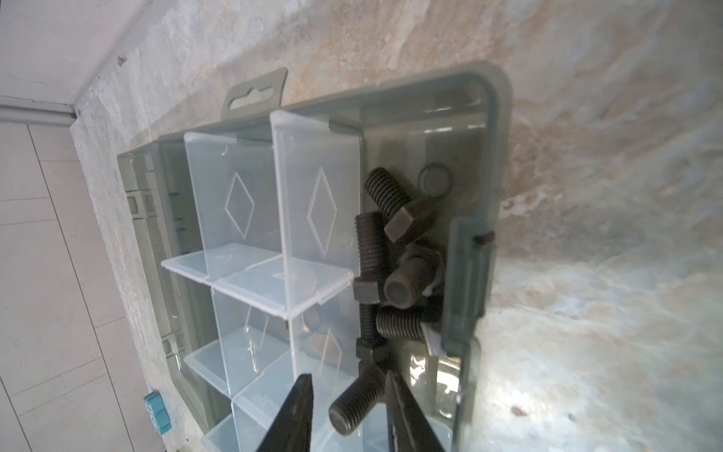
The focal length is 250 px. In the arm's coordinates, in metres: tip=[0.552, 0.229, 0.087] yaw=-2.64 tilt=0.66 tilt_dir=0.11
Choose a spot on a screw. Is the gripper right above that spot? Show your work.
Screw: at (350, 408)
Spot straight below the gripper: (392, 336)
Offset right in the image ≈ -0.010 m
Offset up in the image ≈ -0.029 m
Image right, in the arm's axes = (cos(yaw), sin(yaw)) = (cos(-2.64), sin(-2.64)) = (-0.877, -0.481)
Image up, in the arm's axes = (-sin(yaw), cos(yaw)) = (0.481, -0.877)
Move = offset right × image right + offset up × image up = -0.010 × (-0.877, -0.481) + (-0.029) × (0.481, -0.877) = (-0.005, 0.030) m
Goal = tip + move = (0.552, 0.229) + (-0.005, 0.030) = (0.547, 0.259) m
Length of the move = √((-0.005)² + 0.030²) = 0.030 m
Lined up (within 0.02 m)? 0.030 ≥ 0.02, so no
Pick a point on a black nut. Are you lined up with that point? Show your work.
Black nut: at (412, 219)
Spot straight below the gripper: (392, 336)
Offset right in the image ≈ 0.010 m
Offset up in the image ≈ 0.056 m
Image right, in the arm's axes = (cos(yaw), sin(yaw)) = (cos(-2.64), sin(-2.64)) = (-0.877, -0.481)
Image up, in the arm's axes = (-sin(yaw), cos(yaw)) = (0.481, -0.877)
Move = offset right × image right + offset up × image up = 0.010 × (-0.877, -0.481) + 0.056 × (0.481, -0.877) = (0.018, -0.054) m
Goal = tip + move = (0.552, 0.229) + (0.018, -0.054) = (0.570, 0.175) m
Length of the move = √(0.018² + (-0.054)²) = 0.057 m
Lined up (within 0.02 m)? 0.057 ≥ 0.02, so no
